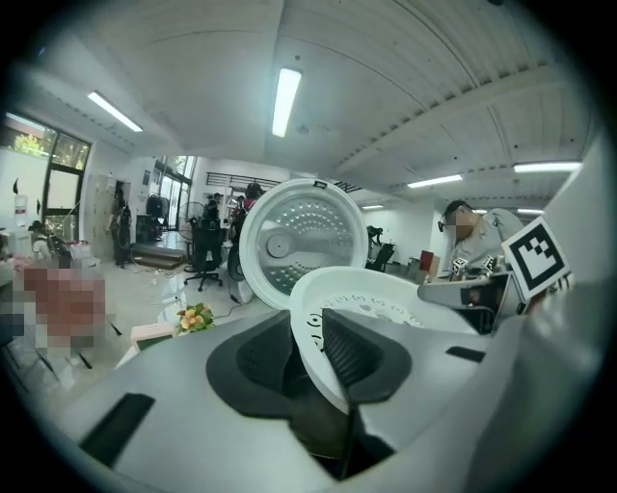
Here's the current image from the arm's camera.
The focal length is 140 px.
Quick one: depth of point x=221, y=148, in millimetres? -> Approximately 2746 millimetres
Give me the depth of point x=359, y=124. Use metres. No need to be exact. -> Approximately 1.84 metres
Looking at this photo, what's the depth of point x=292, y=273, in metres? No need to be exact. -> Approximately 0.28 metres
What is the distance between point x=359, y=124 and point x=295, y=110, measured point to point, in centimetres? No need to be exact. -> Approximately 100 centimetres
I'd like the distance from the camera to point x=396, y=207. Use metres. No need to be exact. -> Approximately 4.87 metres
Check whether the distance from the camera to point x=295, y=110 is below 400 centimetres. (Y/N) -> Y
